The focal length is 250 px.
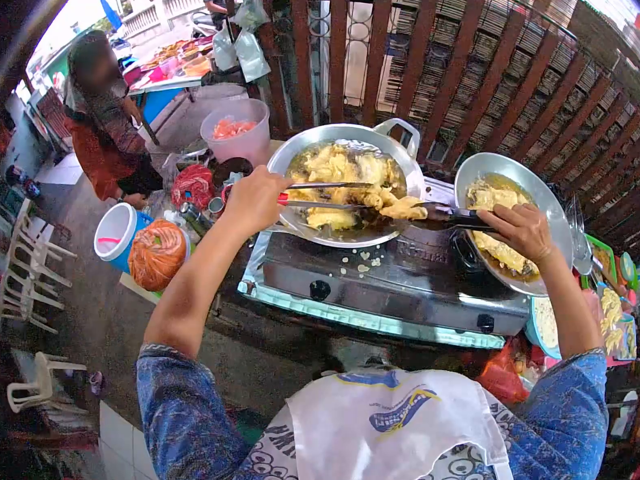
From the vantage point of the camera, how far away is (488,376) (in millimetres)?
541

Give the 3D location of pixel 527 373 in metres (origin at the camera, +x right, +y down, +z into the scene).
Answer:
(0.626, 0.408, 0.474)

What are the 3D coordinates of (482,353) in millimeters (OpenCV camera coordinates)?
(491, 347, 584)

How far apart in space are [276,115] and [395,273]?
1.166 m

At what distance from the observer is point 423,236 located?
547mm

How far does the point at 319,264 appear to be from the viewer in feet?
1.753

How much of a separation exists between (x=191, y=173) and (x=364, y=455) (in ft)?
3.715

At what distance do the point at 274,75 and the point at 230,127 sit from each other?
367 mm

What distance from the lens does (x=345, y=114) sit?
125.6 cm

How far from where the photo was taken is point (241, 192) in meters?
0.322

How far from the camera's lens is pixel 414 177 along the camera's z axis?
1.672ft

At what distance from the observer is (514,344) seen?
20.03 inches

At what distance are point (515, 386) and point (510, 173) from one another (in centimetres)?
63.3

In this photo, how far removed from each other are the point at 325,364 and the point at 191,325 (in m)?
1.059

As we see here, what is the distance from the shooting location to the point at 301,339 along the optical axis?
3.928ft

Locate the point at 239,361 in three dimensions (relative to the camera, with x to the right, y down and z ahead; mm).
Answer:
(-434, 629, 1154)

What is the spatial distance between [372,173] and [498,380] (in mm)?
711

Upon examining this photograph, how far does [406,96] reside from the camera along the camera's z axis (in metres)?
1.050
